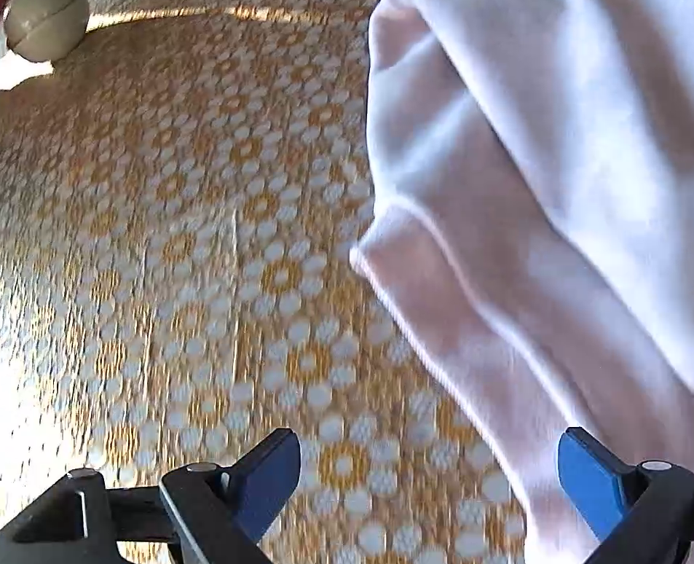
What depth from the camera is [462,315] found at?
0.642 feet

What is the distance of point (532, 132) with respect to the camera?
225 millimetres

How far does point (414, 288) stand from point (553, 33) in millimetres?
157

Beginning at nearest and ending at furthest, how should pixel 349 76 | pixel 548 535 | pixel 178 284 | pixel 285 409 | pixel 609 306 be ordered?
pixel 548 535, pixel 609 306, pixel 285 409, pixel 178 284, pixel 349 76

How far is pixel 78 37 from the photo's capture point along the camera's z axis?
44.1 cm

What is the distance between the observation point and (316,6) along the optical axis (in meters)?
0.36

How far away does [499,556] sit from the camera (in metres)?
0.17

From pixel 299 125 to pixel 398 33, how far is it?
0.256ft

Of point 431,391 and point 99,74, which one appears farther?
point 99,74

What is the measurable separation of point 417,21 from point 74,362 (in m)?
0.26

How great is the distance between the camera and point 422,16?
0.28 meters

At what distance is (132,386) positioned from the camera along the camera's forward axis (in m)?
0.24

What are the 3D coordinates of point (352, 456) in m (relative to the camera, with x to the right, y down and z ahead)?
(0.001, 0.066, 0.200)

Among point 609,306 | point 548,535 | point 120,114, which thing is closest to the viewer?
point 548,535

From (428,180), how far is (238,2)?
0.29m

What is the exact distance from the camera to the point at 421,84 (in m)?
0.27

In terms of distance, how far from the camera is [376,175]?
241mm

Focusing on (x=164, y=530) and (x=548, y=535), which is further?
(x=548, y=535)

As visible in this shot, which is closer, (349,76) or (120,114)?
(349,76)

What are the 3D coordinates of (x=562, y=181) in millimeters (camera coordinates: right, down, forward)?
(89, -43, 213)

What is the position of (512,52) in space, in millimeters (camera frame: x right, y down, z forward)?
(77, -113, 241)

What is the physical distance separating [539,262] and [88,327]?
225mm

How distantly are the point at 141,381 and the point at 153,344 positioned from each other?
19 millimetres
